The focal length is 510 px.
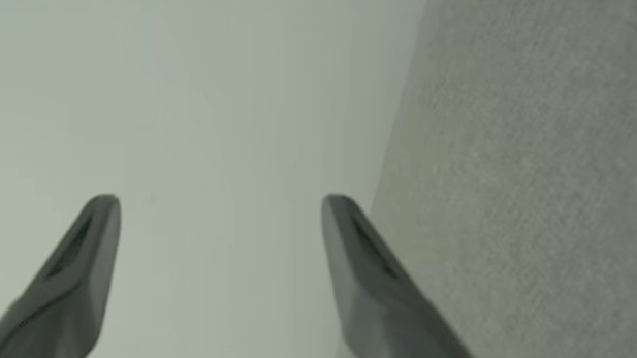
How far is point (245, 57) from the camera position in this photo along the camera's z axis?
58.3 cm

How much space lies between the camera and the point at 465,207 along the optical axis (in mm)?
300

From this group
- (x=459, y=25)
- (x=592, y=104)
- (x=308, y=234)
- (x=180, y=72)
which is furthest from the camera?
(x=308, y=234)

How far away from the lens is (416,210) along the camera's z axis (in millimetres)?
372

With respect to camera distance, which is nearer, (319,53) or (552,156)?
(552,156)

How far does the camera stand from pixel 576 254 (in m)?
0.215

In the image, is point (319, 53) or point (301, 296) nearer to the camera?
point (319, 53)

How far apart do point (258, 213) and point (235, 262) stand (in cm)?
10.5

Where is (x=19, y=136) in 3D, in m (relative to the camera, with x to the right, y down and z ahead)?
(-0.391, -0.057, 0.600)

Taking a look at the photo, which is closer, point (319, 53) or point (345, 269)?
point (345, 269)

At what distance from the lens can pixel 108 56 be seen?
560 mm

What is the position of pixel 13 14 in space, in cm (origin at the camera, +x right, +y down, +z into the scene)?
(-34.3, -18.9, 51.5)

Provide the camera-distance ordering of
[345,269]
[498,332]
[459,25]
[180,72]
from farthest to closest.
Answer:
[180,72], [459,25], [498,332], [345,269]

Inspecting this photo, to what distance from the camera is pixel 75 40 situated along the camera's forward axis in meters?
0.544

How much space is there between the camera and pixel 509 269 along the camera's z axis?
25.8 centimetres

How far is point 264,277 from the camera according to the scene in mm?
797

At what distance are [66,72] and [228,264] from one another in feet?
1.226

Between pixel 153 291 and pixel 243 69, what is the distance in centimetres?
41.5

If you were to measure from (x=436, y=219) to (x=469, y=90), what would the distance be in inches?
3.29

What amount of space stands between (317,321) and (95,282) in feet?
2.702

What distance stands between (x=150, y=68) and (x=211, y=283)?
0.373m

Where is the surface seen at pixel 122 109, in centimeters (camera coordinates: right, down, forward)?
(-24.5, -8.8, 60.1)

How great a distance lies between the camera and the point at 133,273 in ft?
2.509
